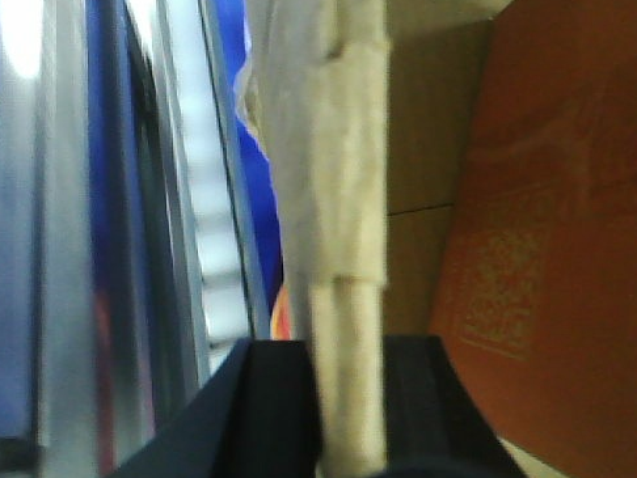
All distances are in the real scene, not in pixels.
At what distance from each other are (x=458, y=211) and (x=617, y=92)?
0.303ft

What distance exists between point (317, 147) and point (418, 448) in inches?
1.46

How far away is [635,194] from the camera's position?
182 mm

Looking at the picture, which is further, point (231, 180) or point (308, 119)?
point (231, 180)

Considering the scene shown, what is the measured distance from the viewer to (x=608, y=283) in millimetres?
185

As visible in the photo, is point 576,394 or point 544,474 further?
point 544,474

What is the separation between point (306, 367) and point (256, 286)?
243 millimetres

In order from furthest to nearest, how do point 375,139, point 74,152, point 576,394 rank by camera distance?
point 74,152 → point 576,394 → point 375,139

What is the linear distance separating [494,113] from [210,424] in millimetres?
220

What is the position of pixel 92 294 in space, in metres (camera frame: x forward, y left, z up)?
(0.322, 0.111, -0.027)

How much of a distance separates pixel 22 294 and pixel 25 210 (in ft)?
0.14

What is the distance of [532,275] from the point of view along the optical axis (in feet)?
0.74

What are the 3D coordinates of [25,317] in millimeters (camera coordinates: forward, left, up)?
(305, 135, -36)

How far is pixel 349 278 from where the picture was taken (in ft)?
0.22

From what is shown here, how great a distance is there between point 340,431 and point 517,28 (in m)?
0.23

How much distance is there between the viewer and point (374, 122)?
64mm

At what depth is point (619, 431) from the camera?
172 millimetres

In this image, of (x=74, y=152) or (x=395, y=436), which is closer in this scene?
(x=395, y=436)

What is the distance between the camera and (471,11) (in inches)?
11.30

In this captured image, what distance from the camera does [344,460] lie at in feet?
0.24

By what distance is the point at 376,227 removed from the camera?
0.217ft

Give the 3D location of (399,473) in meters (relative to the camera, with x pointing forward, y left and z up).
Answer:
(0.073, -0.009, -0.026)

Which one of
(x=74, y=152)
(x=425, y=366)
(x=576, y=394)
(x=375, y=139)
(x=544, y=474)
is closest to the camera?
(x=375, y=139)
